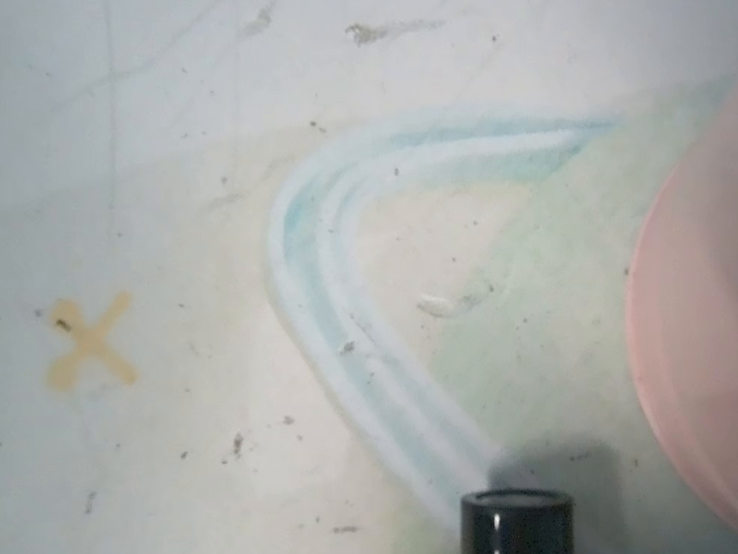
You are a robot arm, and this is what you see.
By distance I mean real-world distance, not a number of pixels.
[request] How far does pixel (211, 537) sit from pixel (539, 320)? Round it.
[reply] 8 centimetres.
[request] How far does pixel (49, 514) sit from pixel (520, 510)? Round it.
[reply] 10 centimetres.
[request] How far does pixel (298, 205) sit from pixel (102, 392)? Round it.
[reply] 6 centimetres.
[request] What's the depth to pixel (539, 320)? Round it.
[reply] 10 centimetres.
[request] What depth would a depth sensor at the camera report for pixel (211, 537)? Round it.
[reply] 11 centimetres.
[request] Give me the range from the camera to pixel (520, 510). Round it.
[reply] 7 centimetres.
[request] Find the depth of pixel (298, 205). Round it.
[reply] 12 centimetres.
